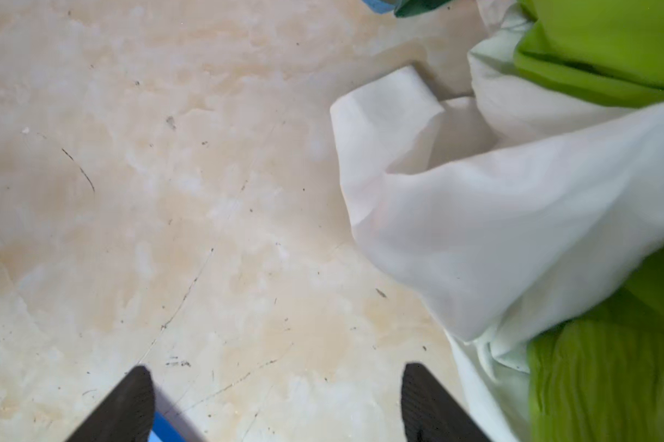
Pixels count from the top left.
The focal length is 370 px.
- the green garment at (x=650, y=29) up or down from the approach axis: up
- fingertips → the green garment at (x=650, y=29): 15.5 centimetres
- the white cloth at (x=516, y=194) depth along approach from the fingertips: 4.1 centimetres
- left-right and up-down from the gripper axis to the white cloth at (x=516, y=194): right: 7.7 centimetres / up: 3.1 centimetres
